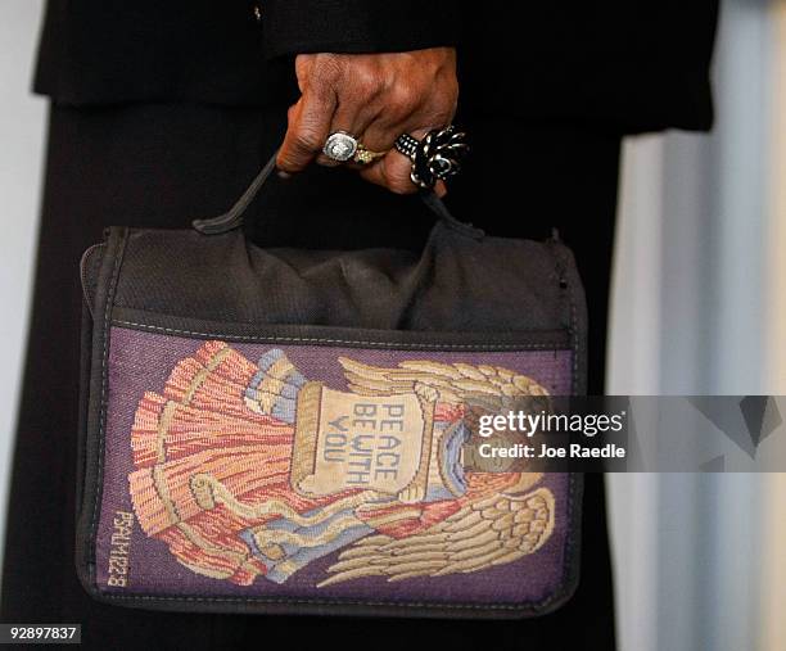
What distance separates the spot at (382, 263) from the bag handle at (269, 168), in centimeters? -> 7.7 centimeters
Depth of the bag handle at (269, 168) from the viewer, in centimeters? -> 78.4 centimeters
What's the camera depth reading for the handbag, in centimeters? -> 76.7 centimeters
The spot at (457, 279) — depth, in centimeters? -> 80.0 centimeters
how far is the handbag at (323, 424) from the spot at (457, 279) in real life
Use centimeters. -> 10.5 centimeters
depth of the spot at (382, 263)
Use centimeters. -> 80.7 centimeters
Find the real distance, not the image one, between the spot at (251, 371) and the spot at (271, 81). Use centimeters. -> 15.6 centimeters
